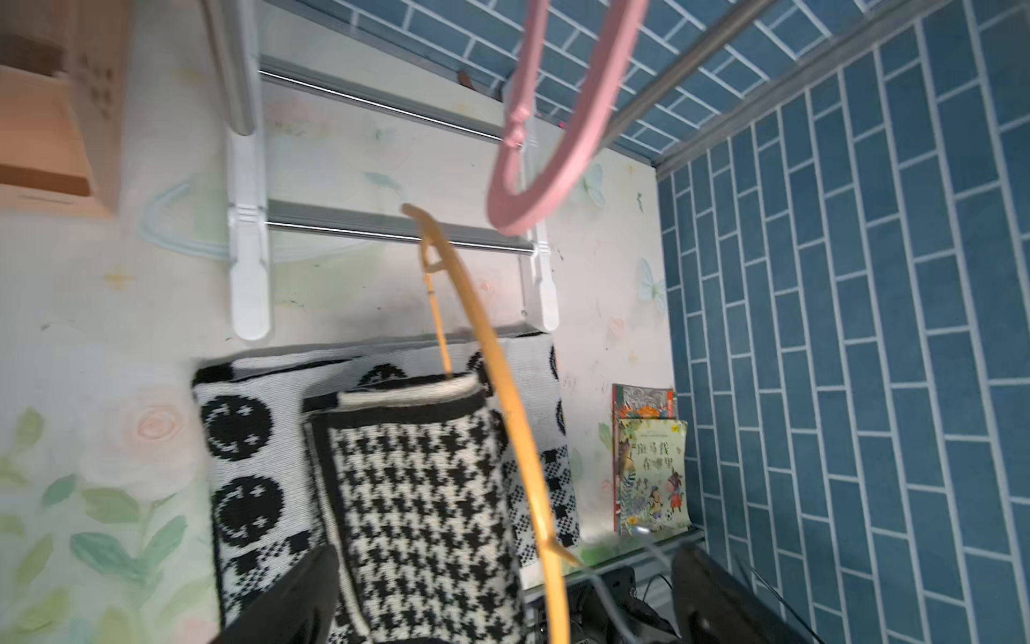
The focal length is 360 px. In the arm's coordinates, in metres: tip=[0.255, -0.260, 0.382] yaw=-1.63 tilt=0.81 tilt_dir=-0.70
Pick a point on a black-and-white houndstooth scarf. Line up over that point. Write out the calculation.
Black-and-white houndstooth scarf: pixel (405, 446)
Where the gripper would land: (350, 436)
Offset right in the picture ≈ 0.034 m
Offset up in the picture ≈ -0.004 m
Picture right, in the arm's axes = (cos(yaw), sin(yaw)) = (cos(-1.63), sin(-1.63)) = (-0.059, -0.998)
Picture up, in the arm's axes = (-sin(yaw), cos(yaw)) = (0.998, -0.059)
Move = offset right · picture right + offset up · picture up = 0.034 · (-0.059, -0.998) + (-0.004) · (0.998, -0.059) = (-0.006, -0.034) m
Goal = tip + move = (0.255, -0.260) + (-0.006, -0.034) = (0.249, -0.294) m
Distance to move = √((-0.006)² + (-0.034)²) = 0.035 m
Lined up before the move (within 0.02 m)? 0.035 ≥ 0.02, so no
